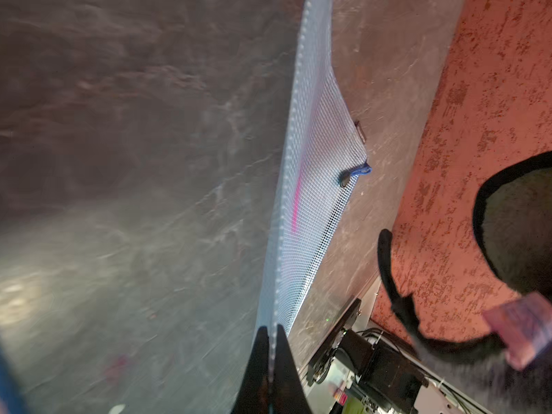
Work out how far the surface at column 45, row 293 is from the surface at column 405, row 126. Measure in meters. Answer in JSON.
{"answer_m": 0.452}
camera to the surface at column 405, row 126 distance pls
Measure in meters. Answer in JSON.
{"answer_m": 0.385}
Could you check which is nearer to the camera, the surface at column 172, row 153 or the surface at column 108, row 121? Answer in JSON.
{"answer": "surface at column 108, row 121"}
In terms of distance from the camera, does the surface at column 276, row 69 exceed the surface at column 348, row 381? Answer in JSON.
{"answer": false}
